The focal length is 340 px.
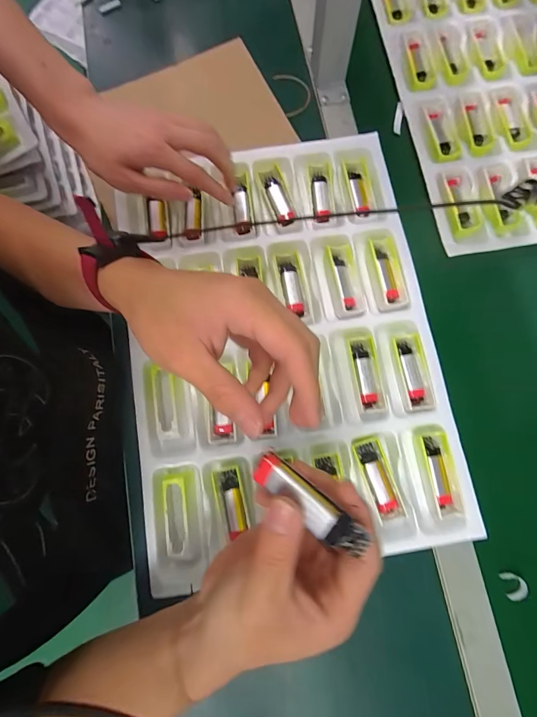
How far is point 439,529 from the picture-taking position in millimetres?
315

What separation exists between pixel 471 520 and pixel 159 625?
284mm

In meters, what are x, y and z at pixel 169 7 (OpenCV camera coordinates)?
(-0.142, -0.506, 0.507)

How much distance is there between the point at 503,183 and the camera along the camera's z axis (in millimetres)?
408

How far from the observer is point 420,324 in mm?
361

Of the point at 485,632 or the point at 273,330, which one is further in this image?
the point at 485,632

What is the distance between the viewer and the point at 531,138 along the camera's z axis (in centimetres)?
41.8

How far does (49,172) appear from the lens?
1.798 ft

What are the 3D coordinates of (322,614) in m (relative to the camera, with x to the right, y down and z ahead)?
(0.029, 0.134, 0.171)

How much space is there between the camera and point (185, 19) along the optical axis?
1.682 feet

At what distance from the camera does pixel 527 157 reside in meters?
0.413

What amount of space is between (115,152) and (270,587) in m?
0.362

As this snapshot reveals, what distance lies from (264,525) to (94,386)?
0.219 m

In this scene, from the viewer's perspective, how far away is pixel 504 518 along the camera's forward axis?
0.883m

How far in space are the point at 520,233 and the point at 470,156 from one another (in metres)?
0.115

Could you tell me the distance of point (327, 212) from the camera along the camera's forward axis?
0.396 metres

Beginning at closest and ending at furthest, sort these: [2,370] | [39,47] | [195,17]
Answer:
[2,370], [39,47], [195,17]

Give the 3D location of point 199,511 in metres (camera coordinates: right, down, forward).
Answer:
(-0.066, 0.151, 0.326)

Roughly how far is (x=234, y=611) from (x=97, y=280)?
0.207m

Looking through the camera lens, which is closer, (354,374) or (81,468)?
(81,468)

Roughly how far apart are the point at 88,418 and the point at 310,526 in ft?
0.759

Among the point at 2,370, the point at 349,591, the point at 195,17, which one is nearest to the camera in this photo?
the point at 349,591
